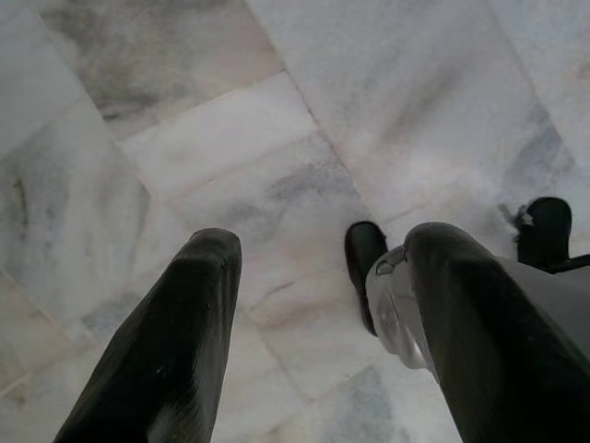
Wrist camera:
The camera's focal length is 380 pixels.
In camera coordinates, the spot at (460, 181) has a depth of 62.0 cm.
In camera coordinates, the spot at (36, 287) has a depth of 68.0 cm.
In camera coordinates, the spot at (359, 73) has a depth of 61.3 cm.
